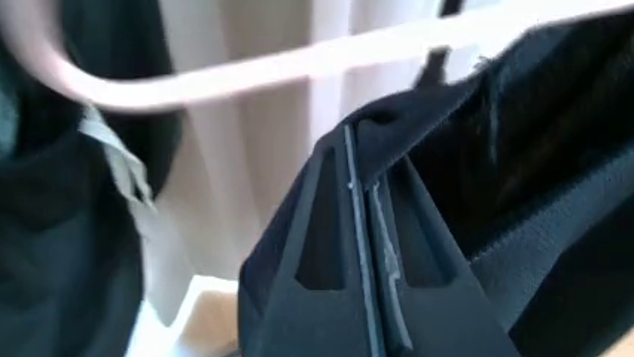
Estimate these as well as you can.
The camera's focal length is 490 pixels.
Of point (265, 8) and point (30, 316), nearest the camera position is point (30, 316).
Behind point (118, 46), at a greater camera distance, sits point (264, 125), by 44.5 cm.
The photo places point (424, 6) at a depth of 76.6 cm.
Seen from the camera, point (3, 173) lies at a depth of 22.2 cm.
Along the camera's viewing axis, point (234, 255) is 117.0 cm out.
